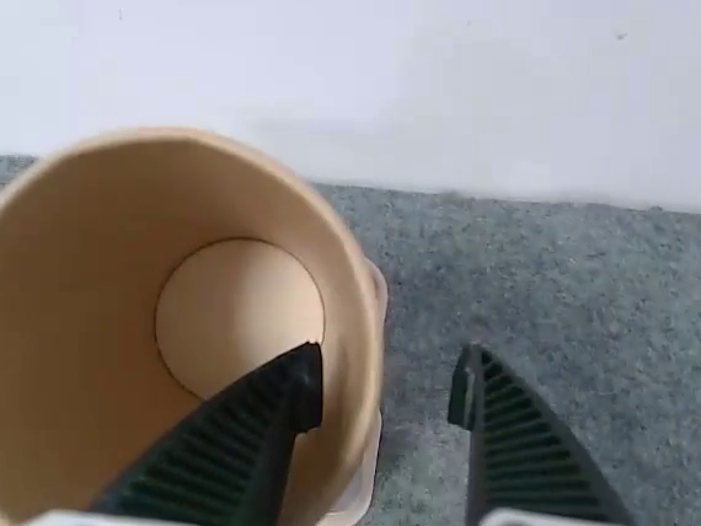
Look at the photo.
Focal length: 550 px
how far between the spot at x=507, y=344 and the spot at x=194, y=85
Report lengths in millimetres. Digits only. 250
depth from camera for the spot at x=595, y=360
Report lengths in millimetres. Digits only. 324
What is the depth value of the spot at x=654, y=411, in millimetres? Digits only. 309
Find the depth of the spot at x=507, y=344. Report lengths in millimetres. Digits only. 333
Let me know the depth of the spot at x=194, y=85. Report lengths in millimetres. Digits only. 348
Does the spot at x=622, y=486 sit beyond the 420 mm mark from the camera? no
What's the z-distance of the spot at x=434, y=285 from the camera, in millimetres? Digits only. 355
what is distance between the spot at x=622, y=486 and the spot at x=654, y=411
Report lengths in millimetres. Digits only. 47
